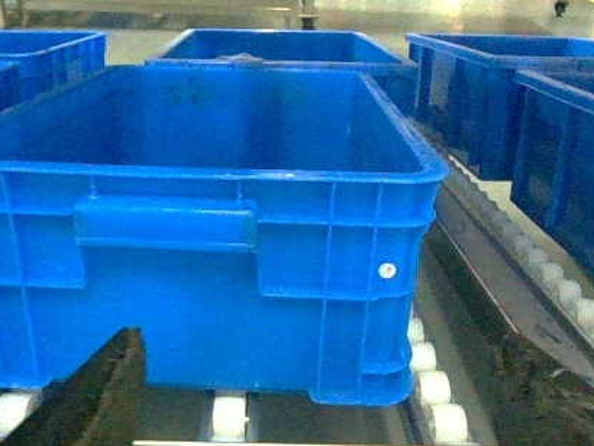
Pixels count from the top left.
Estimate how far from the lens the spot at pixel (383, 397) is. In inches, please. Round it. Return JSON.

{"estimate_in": 15}

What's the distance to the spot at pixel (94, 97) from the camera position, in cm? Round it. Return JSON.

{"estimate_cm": 62}

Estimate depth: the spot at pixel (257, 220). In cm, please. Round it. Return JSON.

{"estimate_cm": 32}

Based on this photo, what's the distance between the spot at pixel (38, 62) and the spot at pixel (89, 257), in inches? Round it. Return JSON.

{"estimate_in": 22}

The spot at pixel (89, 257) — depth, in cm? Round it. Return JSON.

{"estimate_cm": 34}

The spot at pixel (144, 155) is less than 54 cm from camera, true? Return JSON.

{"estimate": false}

